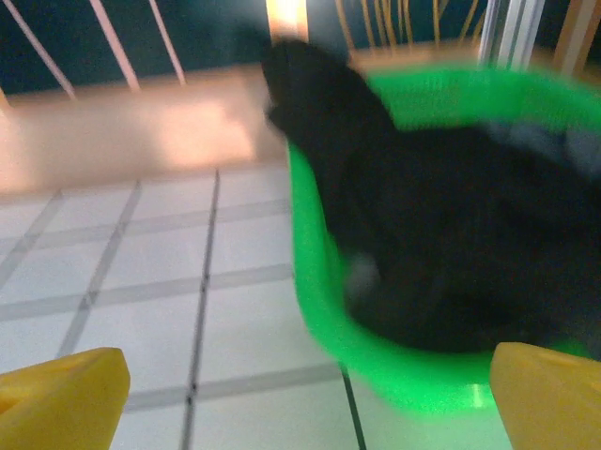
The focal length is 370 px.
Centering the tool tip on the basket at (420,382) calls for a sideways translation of 41 millimeters right.
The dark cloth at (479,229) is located 185 millimeters from the end effector's fingertips.
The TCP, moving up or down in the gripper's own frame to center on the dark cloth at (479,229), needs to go 33 millimeters down.
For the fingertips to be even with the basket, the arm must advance 26 millimeters.
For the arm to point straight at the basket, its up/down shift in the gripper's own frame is 36 millimeters down.
